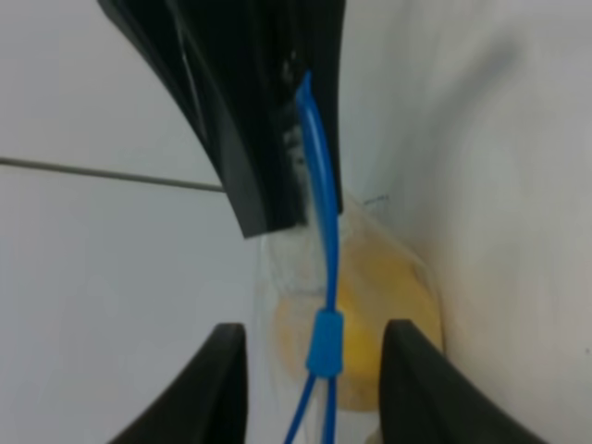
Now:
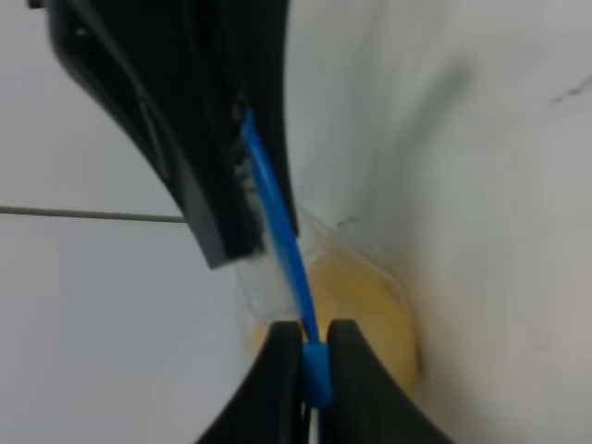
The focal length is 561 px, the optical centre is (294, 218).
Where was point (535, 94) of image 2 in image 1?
[589, 78]
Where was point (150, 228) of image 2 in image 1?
[168, 197]
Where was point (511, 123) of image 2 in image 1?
[560, 107]
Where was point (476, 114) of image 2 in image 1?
[522, 95]
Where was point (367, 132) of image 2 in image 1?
[399, 109]
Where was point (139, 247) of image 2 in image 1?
[157, 216]
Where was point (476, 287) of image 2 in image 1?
[511, 275]
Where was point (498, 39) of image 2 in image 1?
[550, 17]
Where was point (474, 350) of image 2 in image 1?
[505, 338]
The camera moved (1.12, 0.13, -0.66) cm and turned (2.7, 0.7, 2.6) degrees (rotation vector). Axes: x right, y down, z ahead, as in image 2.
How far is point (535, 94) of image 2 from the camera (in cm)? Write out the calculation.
In image 1: (589, 78)
Lens distortion: small
Without the rotation = (589, 78) rotated by (-2.7, -0.7, -2.6) degrees = (571, 94)
Shift in x = 571 - 535 = 36 px
Pixels from centre = 571 - 294 = 277 px
Depth = (focal length * move right - pixels from centre * move ahead) / shift = (561 * 1.12 - 277 * (-0.66)) / 36 = (628.32 - (-182.82)) / 36 = 811.14 / 36 = 22.5 cm
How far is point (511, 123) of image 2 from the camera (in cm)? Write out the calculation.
In image 1: (560, 107)
Lens distortion: small
Without the rotation = (560, 107) rotated by (-2.7, -0.7, -2.6) degrees = (545, 123)
Shift in x = 545 - 511 = 34 px
Pixels from centre = 545 - 294 = 251 px
Depth = (focal length * move right - pixels from centre * move ahead) / shift = (561 * 1.12 - 251 * (-0.66)) / 34 = (628.32 - (-165.66)) / 34 = 793.98 / 34 = 23.4 cm
